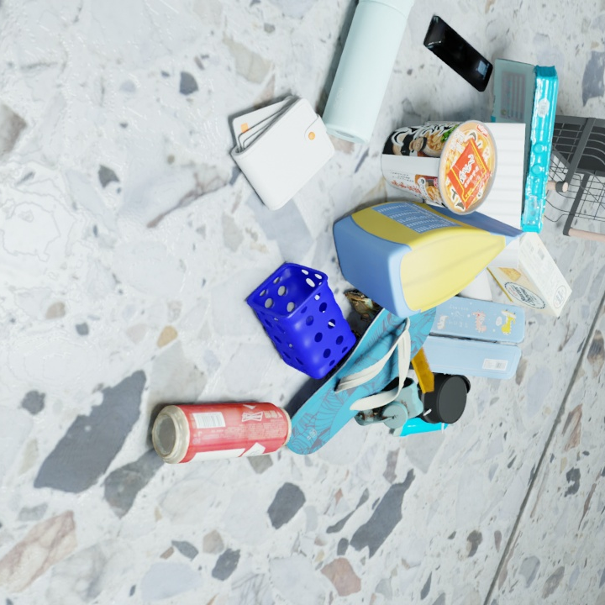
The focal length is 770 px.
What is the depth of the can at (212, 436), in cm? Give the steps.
Opposite edges: (151, 436), (291, 423)
Physical size across the view: about 17.1 cm
Apparent size = sqrt((291 - 151)^2 + (436 - 423)^2) = 141 px
Distance from the camera = focal length * physical size / apparent size = 770 * 17.1 / 141 = 93.4 cm
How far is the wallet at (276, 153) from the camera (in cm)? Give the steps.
Opposite edges: (236, 117), (291, 199)
Physical size across the view: about 11.7 cm
Apparent size = sqrt((291 - 236)^2 + (199 - 117)^2) = 99 px
Distance from the camera = focal length * physical size / apparent size = 770 * 11.7 / 99 = 91.0 cm
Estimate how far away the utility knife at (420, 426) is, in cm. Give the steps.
Opposite edges: (393, 433), (447, 424)
Physical size across the view: about 9.2 cm
Apparent size = sqrt((447 - 393)^2 + (433 - 424)^2) = 55 px
Distance from the camera = focal length * physical size / apparent size = 770 * 9.2 / 55 = 128.8 cm
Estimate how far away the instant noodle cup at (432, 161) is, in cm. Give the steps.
Opposite edges: (382, 165), (496, 165)
Physical size across the view: about 15.5 cm
Apparent size = 496 - 382 = 114 px
Distance from the camera = focal length * physical size / apparent size = 770 * 15.5 / 114 = 104.7 cm
